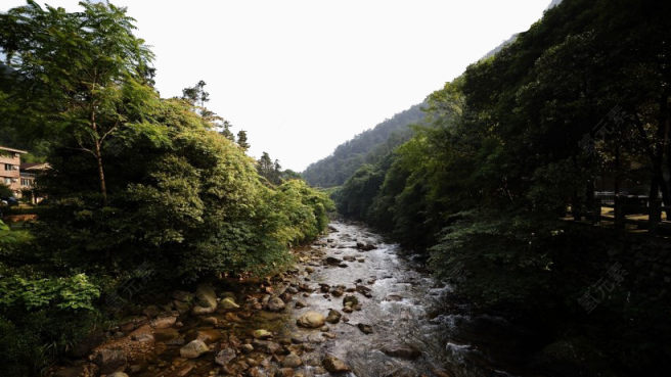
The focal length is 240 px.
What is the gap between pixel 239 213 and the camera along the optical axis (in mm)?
10023

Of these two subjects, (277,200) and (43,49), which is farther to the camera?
(277,200)

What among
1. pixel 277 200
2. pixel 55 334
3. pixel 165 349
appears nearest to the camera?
pixel 55 334

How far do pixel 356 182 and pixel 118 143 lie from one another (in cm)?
4813

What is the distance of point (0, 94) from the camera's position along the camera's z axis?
534 centimetres

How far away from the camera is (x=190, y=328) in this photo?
7723 millimetres

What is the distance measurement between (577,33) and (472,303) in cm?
1052

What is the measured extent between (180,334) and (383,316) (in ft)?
22.8

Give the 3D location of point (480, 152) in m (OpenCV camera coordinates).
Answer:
(5.97, -1.48, 9.97)

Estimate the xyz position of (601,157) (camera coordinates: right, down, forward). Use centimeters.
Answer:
(805, -93, 730)

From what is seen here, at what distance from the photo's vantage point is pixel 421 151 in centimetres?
1684

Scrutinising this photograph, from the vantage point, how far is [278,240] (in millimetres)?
12156

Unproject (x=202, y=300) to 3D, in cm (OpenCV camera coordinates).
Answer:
(-498, 420, 902)

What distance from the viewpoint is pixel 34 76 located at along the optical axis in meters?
6.00

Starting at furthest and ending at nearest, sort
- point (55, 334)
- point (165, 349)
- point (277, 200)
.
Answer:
1. point (277, 200)
2. point (165, 349)
3. point (55, 334)

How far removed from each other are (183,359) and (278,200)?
25.9ft

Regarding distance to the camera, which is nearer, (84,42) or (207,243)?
(84,42)

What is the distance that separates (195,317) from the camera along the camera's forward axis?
8.35 metres

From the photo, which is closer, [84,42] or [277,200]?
[84,42]

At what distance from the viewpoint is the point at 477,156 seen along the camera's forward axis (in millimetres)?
10039

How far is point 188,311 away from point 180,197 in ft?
13.9

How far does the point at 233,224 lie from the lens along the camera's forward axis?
10.5m

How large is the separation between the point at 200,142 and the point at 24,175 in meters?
40.0
